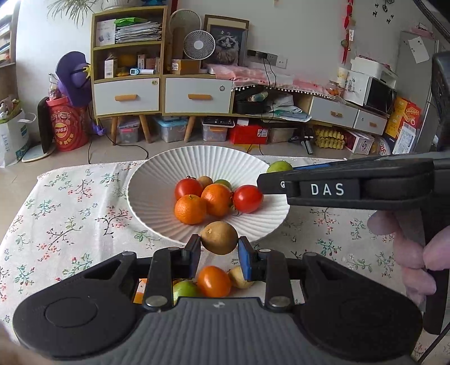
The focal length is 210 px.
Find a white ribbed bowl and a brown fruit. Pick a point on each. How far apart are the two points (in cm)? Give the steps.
White ribbed bowl: pixel (150, 188), depth ≈ 26.8 cm
Brown fruit: pixel (219, 236), depth ≈ 14.4 cm
Offset across the image ≈ 9.7 cm
Depth offset = 26.8 - 14.4 = 12.4 cm
Straight-line distance = √(offset across the image² + depth offset²) = √(9.7² + 12.4²) = 15.7 cm
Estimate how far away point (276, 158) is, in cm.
42.5
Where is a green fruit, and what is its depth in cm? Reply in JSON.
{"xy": [185, 288], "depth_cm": 16.8}
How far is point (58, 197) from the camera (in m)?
0.270
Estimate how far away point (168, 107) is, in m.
1.027
